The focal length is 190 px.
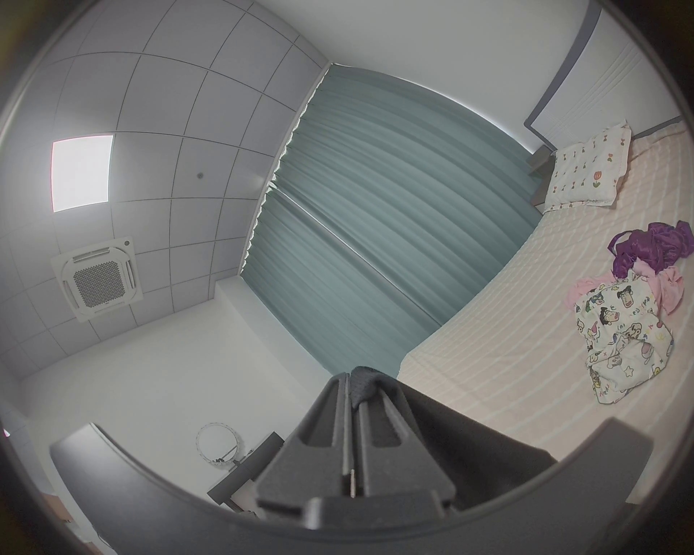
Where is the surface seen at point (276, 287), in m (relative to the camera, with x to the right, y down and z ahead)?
(-1.011, 0.138, 2.593)

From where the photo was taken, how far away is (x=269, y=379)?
229.9 centimetres

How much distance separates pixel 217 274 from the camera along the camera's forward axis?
2.552 metres

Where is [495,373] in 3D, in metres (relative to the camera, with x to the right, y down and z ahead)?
(0.537, 0.346, 0.520)

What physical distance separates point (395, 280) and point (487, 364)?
1221 mm

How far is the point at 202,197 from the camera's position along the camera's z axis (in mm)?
1605

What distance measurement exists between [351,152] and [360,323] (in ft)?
5.961

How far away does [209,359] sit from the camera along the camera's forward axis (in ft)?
6.763

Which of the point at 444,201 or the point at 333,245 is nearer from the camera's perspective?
the point at 444,201

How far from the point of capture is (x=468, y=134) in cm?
114.9

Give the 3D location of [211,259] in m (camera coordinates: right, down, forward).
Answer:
(-1.897, -0.251, 2.283)

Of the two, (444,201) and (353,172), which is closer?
(444,201)

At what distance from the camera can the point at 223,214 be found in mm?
1985

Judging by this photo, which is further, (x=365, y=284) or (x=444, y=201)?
(x=365, y=284)

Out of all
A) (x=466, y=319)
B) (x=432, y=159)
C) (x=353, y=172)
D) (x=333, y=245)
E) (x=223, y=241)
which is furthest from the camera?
(x=223, y=241)

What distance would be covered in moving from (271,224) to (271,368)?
1991 millimetres

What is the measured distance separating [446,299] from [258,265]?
2.527m

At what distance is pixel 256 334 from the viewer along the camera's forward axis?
2.397 meters

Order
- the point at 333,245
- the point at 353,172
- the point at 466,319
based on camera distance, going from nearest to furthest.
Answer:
the point at 466,319 → the point at 353,172 → the point at 333,245

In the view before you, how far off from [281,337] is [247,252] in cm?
142.6

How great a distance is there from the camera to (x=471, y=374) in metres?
0.635

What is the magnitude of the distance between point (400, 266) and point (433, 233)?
0.422 m

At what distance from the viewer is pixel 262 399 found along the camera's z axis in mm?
2059
